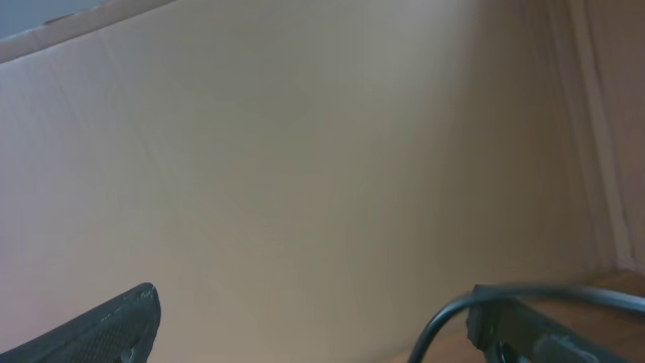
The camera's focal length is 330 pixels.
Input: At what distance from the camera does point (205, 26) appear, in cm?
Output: approx. 54.4 cm
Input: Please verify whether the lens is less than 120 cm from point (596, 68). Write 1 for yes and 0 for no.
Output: 1
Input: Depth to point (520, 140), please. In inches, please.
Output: approx. 23.8 in
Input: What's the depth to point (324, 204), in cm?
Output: approx. 60.0 cm
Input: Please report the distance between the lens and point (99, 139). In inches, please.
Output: approx. 22.0 in
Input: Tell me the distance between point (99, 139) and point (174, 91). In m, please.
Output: approx. 0.156 m
